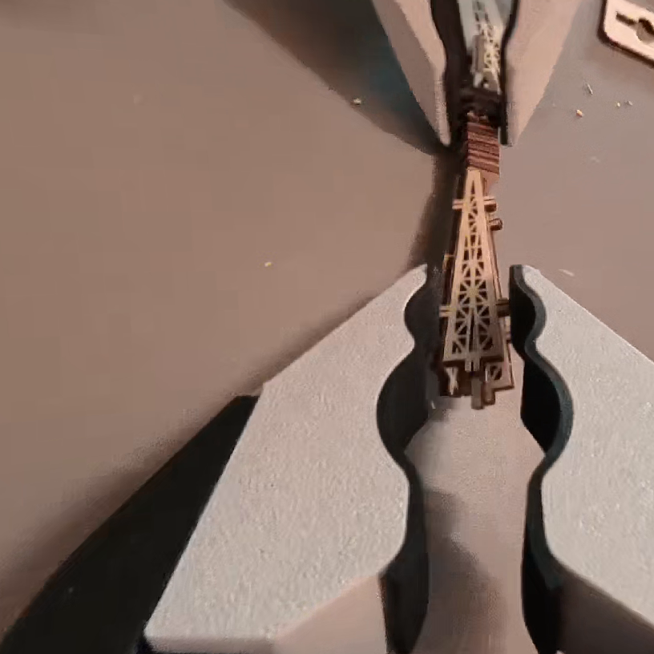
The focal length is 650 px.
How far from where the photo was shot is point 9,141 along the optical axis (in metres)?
0.167

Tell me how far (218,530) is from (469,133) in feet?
0.429

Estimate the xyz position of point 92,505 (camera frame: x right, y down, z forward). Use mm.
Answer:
(-45, 37, 148)

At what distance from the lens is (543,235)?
0.184 meters

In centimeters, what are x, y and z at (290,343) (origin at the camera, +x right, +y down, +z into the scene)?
(-0.6, 0.4, 16.4)

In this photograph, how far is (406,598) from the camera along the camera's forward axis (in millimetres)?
76

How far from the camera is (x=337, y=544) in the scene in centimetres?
7.4

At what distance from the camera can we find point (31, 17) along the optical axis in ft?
0.578

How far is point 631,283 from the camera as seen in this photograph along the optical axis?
184 mm

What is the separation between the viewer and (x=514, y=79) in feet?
0.520

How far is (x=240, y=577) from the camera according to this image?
2.86 inches

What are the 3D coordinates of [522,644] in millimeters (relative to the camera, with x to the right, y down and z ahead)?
(49, 78, 150)

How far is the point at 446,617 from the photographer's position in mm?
150
